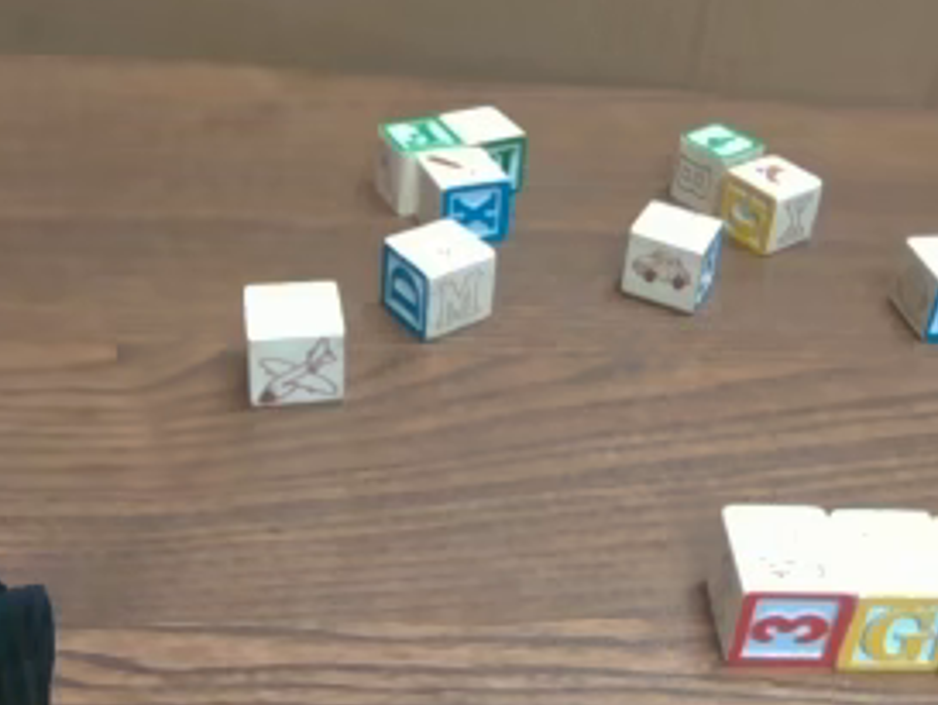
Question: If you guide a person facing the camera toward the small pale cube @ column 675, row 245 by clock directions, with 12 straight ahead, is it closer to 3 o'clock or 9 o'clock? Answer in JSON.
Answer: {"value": "9 o'clock"}

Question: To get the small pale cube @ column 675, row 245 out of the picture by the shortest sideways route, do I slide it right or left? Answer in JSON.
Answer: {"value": "right"}

